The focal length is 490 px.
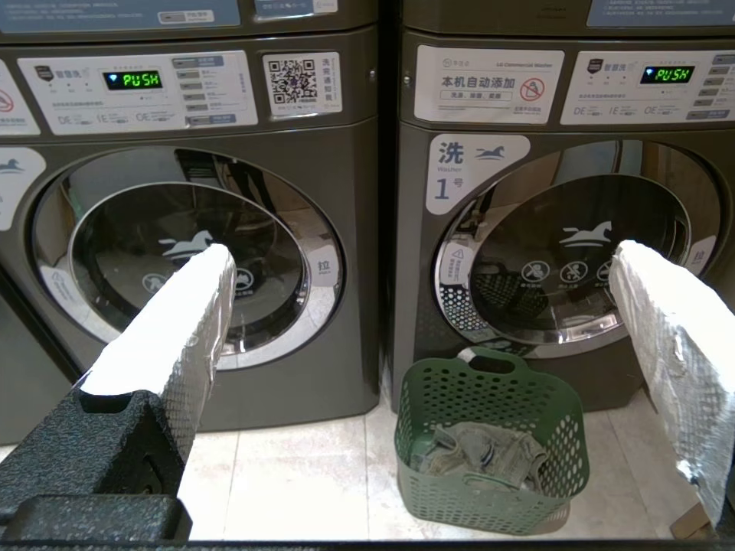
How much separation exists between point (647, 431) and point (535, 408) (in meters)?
0.430

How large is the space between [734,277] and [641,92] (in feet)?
1.888

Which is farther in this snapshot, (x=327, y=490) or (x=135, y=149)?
(x=327, y=490)

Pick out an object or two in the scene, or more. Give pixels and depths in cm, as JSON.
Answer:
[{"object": "floor", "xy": [290, 474], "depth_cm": 123.7}, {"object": "clothes", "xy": [477, 455], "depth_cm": 116.2}]

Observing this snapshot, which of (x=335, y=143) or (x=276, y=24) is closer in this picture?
(x=276, y=24)

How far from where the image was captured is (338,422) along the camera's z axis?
1.335 metres

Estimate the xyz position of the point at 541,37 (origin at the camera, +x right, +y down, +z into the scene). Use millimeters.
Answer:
(218, -300, 620)

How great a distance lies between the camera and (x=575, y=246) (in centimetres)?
90.0

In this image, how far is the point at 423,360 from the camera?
1.106 metres

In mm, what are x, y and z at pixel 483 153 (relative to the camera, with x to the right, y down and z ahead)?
(171, -183, 744)

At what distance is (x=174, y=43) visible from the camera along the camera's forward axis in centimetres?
61.9

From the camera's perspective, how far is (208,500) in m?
1.199

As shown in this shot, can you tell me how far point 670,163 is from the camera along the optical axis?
2.548 ft

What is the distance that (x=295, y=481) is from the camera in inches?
48.21

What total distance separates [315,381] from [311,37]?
0.786 meters

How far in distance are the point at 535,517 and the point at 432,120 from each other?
33.48 inches

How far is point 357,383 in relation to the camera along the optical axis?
1222mm
